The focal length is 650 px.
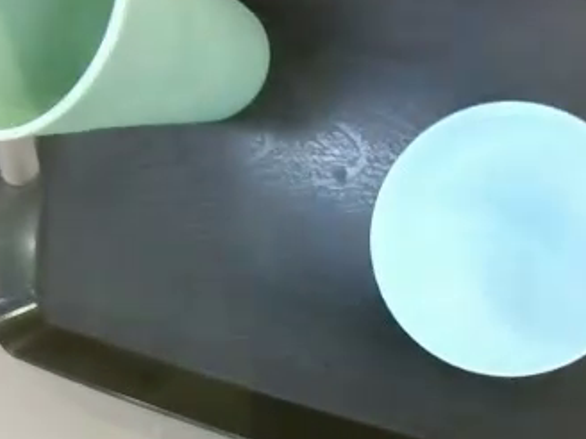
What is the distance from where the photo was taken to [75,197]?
36.6 cm

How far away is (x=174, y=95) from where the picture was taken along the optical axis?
23.6 cm

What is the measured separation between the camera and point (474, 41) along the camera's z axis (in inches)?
11.61

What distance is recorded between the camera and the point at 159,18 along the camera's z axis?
0.192 meters

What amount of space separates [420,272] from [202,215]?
0.432ft

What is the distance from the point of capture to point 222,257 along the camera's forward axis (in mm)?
343

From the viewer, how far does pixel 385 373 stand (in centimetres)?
32.4

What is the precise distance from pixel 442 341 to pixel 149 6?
0.173m

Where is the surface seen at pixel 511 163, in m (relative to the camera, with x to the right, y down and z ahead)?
(0.086, -0.023, 0.247)

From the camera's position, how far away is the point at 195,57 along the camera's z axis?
23.3 centimetres

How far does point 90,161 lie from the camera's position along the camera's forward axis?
36.0 centimetres

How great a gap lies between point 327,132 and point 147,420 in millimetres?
203

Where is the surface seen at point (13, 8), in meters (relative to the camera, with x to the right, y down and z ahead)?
(-0.109, -0.083, 0.229)

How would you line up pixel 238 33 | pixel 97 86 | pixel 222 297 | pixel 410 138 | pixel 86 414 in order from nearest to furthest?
pixel 97 86, pixel 238 33, pixel 410 138, pixel 222 297, pixel 86 414

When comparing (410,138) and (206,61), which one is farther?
(410,138)

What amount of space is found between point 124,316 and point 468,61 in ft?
0.770

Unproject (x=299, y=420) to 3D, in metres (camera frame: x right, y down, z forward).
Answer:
(0.002, 0.106, 0.333)

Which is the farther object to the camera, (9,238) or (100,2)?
(9,238)

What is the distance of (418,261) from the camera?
0.856ft

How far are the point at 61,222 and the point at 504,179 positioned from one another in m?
0.254

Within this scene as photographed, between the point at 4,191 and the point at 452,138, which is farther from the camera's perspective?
the point at 4,191

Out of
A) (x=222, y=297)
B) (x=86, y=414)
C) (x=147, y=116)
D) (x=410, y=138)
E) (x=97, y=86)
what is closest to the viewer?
(x=97, y=86)

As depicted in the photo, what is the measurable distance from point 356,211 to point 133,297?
0.455 ft
